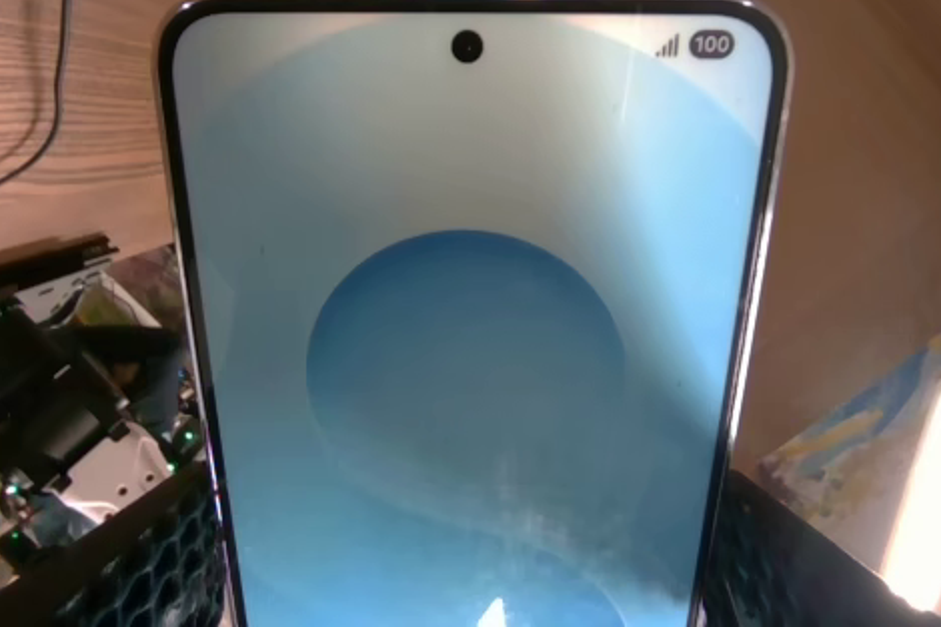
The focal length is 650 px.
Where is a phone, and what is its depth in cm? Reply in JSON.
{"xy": [473, 173], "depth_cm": 7.8}
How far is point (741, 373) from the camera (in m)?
0.085
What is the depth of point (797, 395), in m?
0.922
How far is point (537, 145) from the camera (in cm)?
7.7
